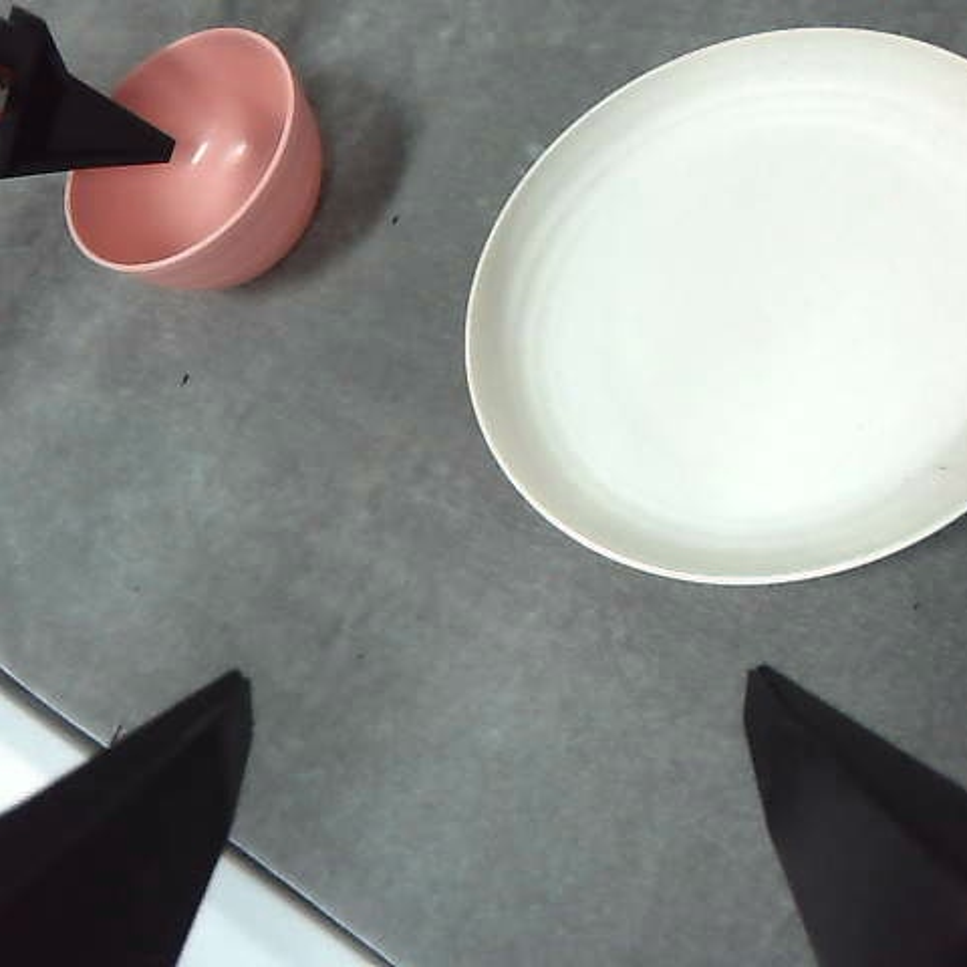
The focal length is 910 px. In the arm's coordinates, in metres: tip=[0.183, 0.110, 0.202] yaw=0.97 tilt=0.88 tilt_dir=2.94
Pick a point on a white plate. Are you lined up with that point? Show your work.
White plate: at (784, 301)
Spot straight below the gripper: (754, 802)
Error right in the picture: about 0.031 m
Error up in the picture: about 0.165 m
Picture right, in the arm's axes = (cos(yaw), sin(yaw)) = (cos(0.97), sin(0.97)) = (0.565, 0.825)
Picture up, in the arm's axes = (-sin(yaw), cos(yaw)) = (-0.825, 0.565)
Move = error right * picture right + error up * picture up = 0.031 * (0.565, 0.825) + 0.165 * (-0.825, 0.565) = (-0.119, 0.119) m
Goal = tip + move = (0.183, 0.110) + (-0.119, 0.119) = (0.064, 0.229) m
Distance to move = sqrt((-0.119)^2 + 0.119^2) = 0.168 m
Lined up (within 0.02 m)? 0.168 >= 0.02, so no
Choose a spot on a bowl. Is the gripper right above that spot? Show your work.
Bowl: at (220, 111)
Spot straight below the gripper: (754, 802)
Error right in the picture: about -0.219 m
Error up in the picture: about 0.329 m
Picture right, in the arm's axes = (cos(yaw), sin(yaw)) = (cos(0.97), sin(0.97)) = (0.565, 0.825)
Picture up, in the arm's axes = (-sin(yaw), cos(yaw)) = (-0.825, 0.565)
Move = error right * picture right + error up * picture up = -0.219 * (0.565, 0.825) + 0.329 * (-0.825, 0.565) = (-0.395, 0.005) m
Goal = tip + move = (0.183, 0.110) + (-0.395, 0.005) = (-0.212, 0.115) m
Distance to move = sqrt((-0.395)^2 + 0.005^2) = 0.395 m
Lined up (within 0.02 m)? 0.395 >= 0.02, so no
